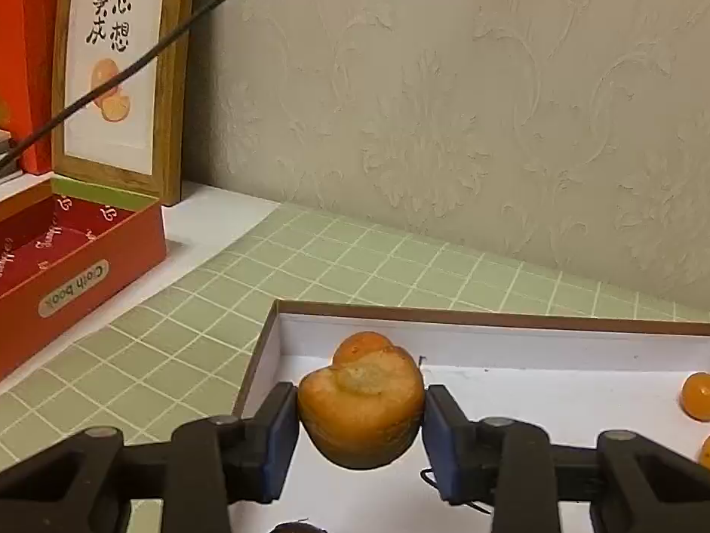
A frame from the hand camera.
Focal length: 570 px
Horizontal direction for moving the red bag at <6, 38> to the shallow white tray at <490, 347>? (left/right)
1: left
2: right

2: right

Would a 2 centimeters gap between the fingers be wide enough for the peeled orange fruit at <360, 408>?
1: Yes
2: No

2: No

Taking the red bag at <6, 38> as the starting point, is the peeled orange fruit at <360, 408> up or down in the frame?
1: down
2: up

1: down

